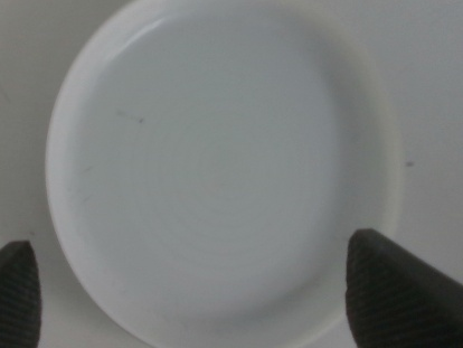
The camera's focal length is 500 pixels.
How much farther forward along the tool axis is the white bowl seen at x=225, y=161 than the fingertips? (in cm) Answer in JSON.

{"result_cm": 13.9}

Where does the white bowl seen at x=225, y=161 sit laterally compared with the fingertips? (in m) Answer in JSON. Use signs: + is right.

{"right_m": 0.020}

